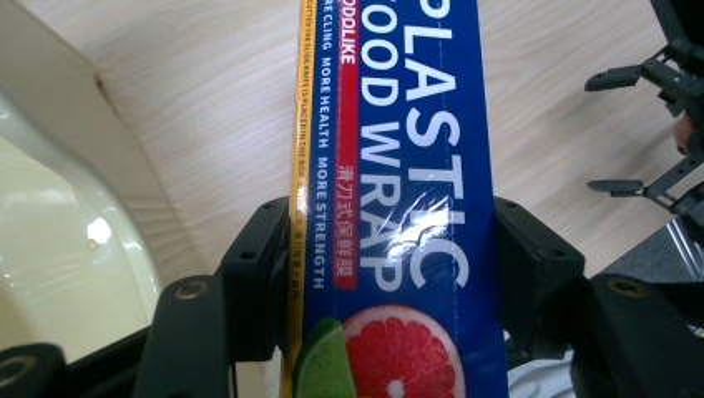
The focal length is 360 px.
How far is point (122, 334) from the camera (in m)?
0.30
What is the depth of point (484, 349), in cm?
8.4
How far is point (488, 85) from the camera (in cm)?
36.7
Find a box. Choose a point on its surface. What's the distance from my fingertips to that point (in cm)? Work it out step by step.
Where the fingertips would meet: pixel (382, 223), depth ≈ 11.4 cm
Box: pixel (394, 330), depth ≈ 8.3 cm
Forward = object depth - fingertip depth = 8.3 - 11.4 = -3.1 cm
Right of the fingertips ≈ 0.0 cm
Down from the fingertips ≈ 2.3 cm
Total distance = √(forward² + right² + down²) = √((-3.1)² + 0.0² + 2.3²) = 3.9 cm
